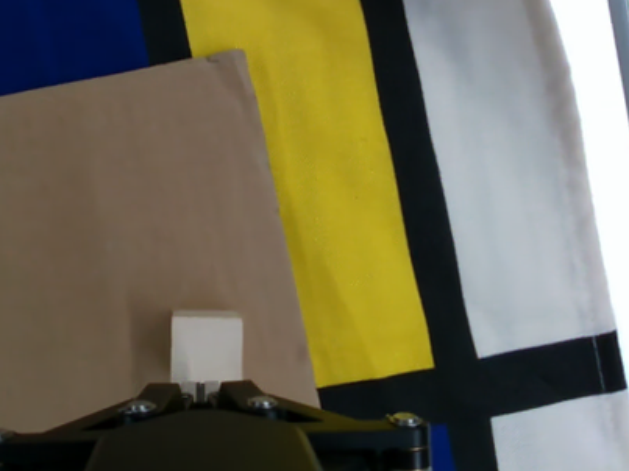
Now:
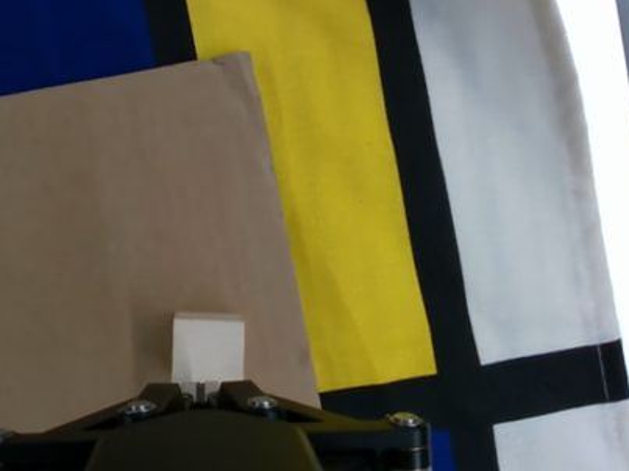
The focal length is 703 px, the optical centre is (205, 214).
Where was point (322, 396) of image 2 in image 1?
[320, 391]
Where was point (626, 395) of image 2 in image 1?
[622, 386]
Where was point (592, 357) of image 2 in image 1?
[587, 349]
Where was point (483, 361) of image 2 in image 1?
[479, 354]
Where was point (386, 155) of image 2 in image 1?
[381, 150]
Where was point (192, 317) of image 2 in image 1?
[190, 315]
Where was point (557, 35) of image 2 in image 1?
[549, 29]
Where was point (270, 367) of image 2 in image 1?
[268, 363]
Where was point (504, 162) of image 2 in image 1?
[498, 156]
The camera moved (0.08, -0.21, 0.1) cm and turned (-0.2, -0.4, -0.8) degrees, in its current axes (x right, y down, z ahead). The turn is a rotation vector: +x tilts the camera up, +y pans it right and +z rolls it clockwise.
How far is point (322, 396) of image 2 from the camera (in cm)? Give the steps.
In image 1: (320, 391)
Lens distortion: small
Without the rotation = (320, 391) rotated by (0.2, 0.4, 0.8) degrees = (322, 390)
Disparity in y = 390 - 396 = -6 px, too small to triangulate
Estimated depth ≈ 32.8 cm
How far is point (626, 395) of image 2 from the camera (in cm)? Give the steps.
In image 1: (622, 386)
Lens distortion: small
Without the rotation = (622, 386) rotated by (0.2, 0.4, 0.8) degrees = (626, 390)
Disparity in y = 390 - 395 = -5 px, too small to triangulate
Estimated depth ≈ 32.8 cm
